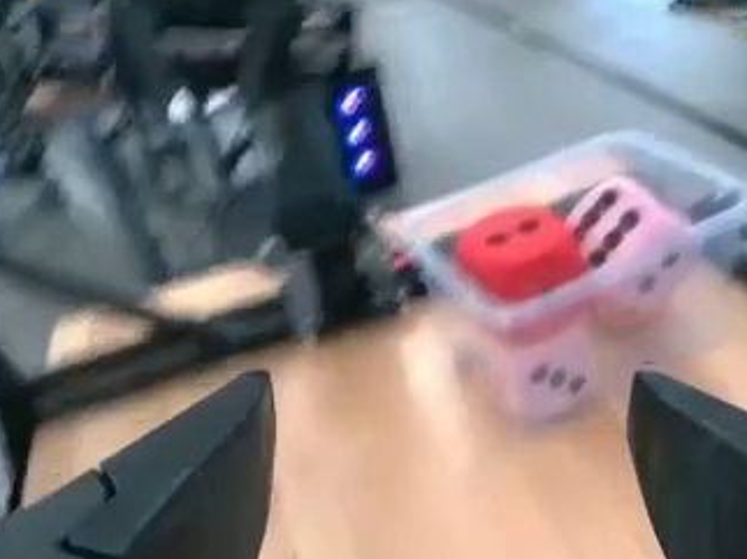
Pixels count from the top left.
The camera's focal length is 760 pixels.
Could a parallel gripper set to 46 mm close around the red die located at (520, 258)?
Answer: nope
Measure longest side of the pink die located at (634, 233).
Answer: 117 mm
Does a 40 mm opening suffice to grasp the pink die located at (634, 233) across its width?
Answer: nope
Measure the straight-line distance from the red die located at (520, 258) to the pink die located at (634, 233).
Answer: 95 mm
